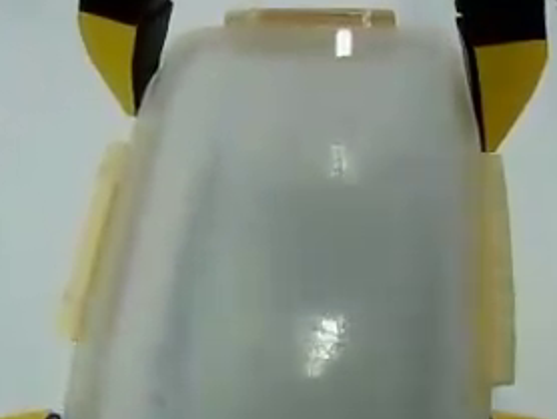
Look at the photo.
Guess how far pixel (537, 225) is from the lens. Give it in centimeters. 17.1
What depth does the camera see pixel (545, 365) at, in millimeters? 144
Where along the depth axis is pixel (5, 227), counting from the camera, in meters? 0.210
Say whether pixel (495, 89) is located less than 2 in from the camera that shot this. no
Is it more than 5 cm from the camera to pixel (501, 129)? yes
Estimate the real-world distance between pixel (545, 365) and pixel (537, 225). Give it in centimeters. 6.5
